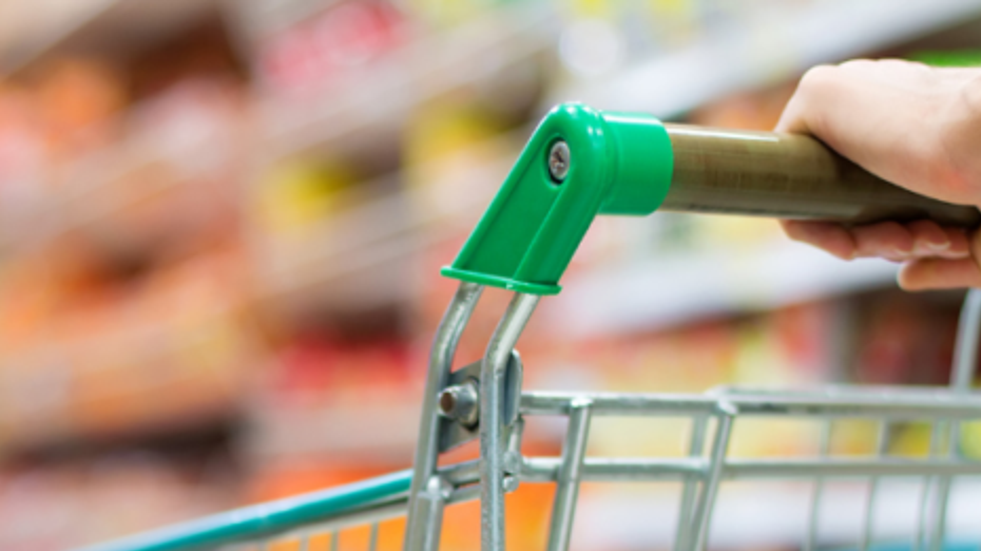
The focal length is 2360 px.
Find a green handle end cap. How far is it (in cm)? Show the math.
Pixel: (564, 195)
Edge pixels: (465, 281), (655, 119)
Apparent size = √((655 − 465)² + (281 − 119)²) = 250 px
Physical size ≈ 11.2 cm
Distance from the camera = focal length × physical size / apparent size = 2360 × 11.2 / 250 = 105.7 cm
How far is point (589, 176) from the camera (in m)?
1.046
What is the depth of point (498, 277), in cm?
107.7
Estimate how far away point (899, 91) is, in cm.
109.6
